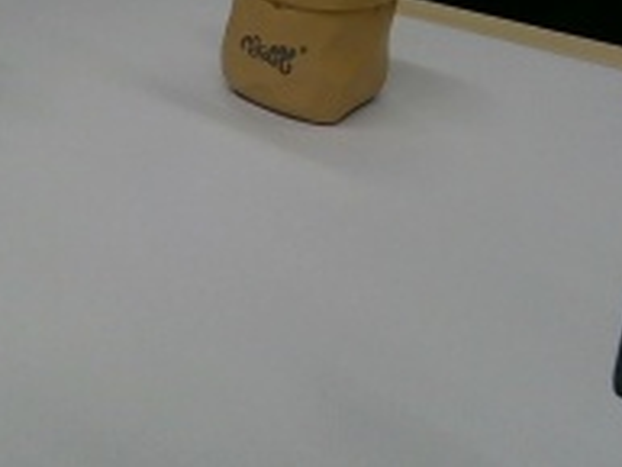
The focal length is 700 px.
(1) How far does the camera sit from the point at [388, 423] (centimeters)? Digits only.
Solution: 20.9
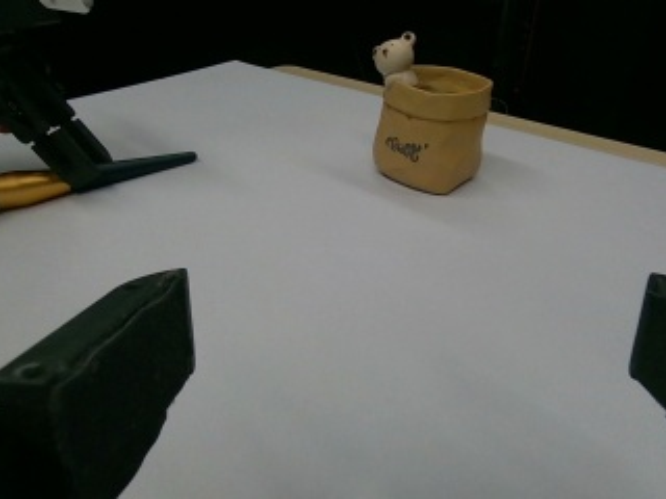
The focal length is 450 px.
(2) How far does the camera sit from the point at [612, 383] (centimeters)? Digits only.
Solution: 19.2
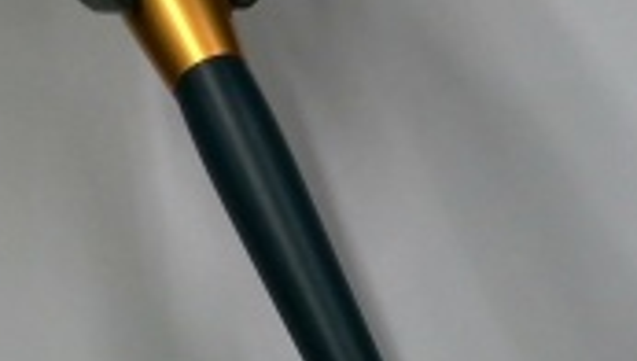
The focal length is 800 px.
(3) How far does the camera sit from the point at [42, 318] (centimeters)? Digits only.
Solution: 20.0
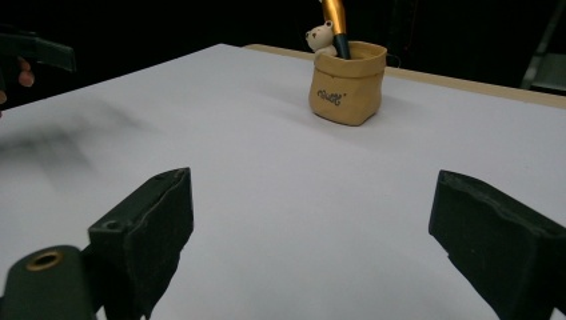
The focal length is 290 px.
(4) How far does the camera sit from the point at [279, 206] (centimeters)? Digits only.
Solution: 24.1
